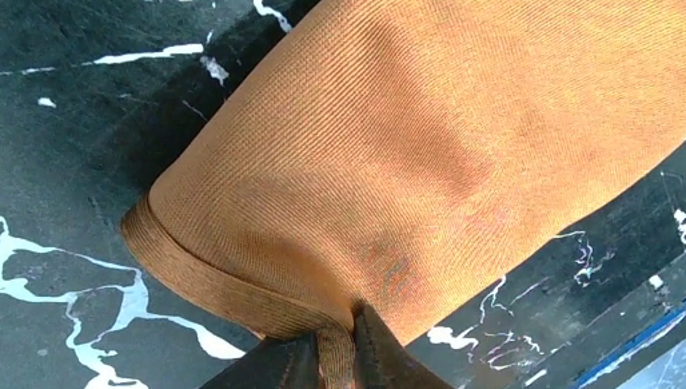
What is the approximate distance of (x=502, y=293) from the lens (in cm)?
20.6

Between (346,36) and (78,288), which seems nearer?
(346,36)

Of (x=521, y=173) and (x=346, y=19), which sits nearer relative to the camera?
(x=346, y=19)

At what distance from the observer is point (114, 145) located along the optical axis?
0.104 meters

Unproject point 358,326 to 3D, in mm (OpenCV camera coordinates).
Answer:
(3, 29, 123)

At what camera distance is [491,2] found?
0.102 metres

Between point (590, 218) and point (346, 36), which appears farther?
point (590, 218)

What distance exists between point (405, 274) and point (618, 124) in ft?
0.185

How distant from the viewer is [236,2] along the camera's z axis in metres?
0.097

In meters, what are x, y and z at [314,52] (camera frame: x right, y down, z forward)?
(-0.005, -0.024, 0.099)

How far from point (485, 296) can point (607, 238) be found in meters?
0.053

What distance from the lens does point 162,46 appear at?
97 millimetres

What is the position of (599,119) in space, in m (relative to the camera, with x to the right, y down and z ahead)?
(0.054, -0.015, 0.122)

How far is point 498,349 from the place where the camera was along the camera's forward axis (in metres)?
0.239

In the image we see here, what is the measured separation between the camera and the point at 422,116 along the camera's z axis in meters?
0.112

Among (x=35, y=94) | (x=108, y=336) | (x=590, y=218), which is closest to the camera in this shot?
(x=35, y=94)

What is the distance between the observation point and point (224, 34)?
10.0 centimetres

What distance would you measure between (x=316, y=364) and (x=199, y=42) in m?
0.070

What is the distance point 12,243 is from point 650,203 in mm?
201

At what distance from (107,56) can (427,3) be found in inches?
2.09

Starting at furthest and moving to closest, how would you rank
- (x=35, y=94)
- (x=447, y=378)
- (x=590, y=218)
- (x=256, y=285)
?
(x=447, y=378) > (x=590, y=218) > (x=256, y=285) > (x=35, y=94)

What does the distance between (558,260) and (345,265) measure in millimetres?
112

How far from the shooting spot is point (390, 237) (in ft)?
0.415
